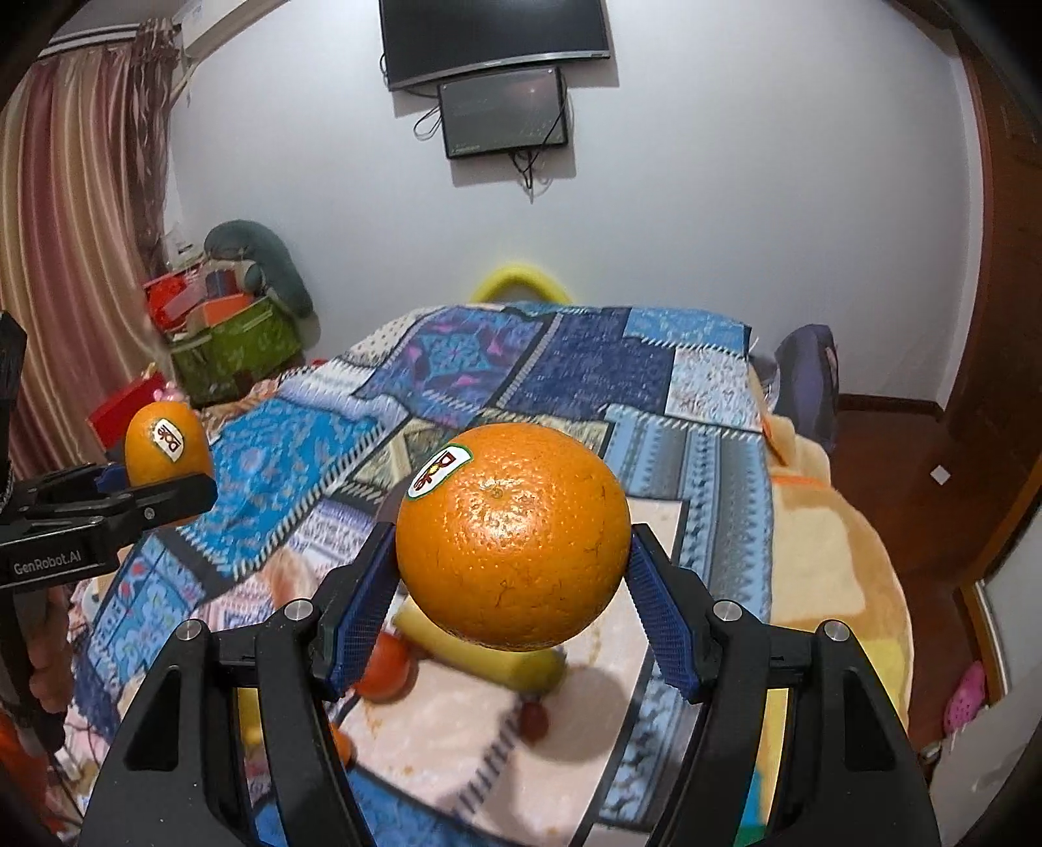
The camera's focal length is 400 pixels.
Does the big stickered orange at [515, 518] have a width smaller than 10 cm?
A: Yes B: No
A

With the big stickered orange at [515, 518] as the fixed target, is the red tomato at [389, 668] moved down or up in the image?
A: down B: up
B

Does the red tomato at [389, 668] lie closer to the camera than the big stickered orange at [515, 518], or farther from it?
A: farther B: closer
A

